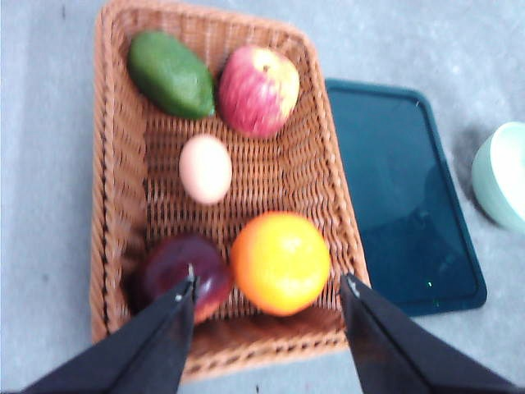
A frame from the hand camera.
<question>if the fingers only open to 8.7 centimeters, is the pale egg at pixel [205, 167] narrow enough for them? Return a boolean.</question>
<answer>true</answer>
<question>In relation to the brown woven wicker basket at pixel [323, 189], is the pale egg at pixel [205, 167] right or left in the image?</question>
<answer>left</answer>
